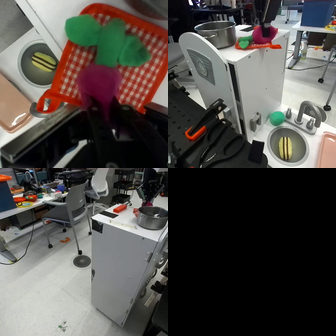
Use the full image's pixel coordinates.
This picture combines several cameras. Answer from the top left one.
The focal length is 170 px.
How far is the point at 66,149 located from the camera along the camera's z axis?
116 millimetres

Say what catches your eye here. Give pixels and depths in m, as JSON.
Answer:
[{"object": "red-checked pot holder", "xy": [139, 79], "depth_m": 0.184}]

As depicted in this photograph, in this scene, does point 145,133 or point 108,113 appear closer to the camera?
point 145,133

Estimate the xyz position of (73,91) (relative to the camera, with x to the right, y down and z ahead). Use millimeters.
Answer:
(-11, 8, 174)

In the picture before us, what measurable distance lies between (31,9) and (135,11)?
0.100 m

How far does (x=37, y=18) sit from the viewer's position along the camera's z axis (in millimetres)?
167

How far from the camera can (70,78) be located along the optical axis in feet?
0.563

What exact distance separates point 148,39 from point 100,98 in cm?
7.7

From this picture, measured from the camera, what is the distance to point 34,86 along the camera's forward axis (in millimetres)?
578

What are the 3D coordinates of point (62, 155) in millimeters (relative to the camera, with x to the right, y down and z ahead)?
(-14, 46, 110)

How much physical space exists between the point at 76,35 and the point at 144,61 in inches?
2.67

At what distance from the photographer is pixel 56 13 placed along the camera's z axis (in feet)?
0.552

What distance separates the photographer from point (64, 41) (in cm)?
17.7

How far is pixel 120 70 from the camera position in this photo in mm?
175

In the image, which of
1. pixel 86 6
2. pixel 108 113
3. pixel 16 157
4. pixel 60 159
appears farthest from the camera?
pixel 86 6

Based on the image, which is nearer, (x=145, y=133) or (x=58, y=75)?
(x=145, y=133)

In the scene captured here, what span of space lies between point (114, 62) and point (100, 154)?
0.098 m

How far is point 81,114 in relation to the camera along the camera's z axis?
4.83 inches
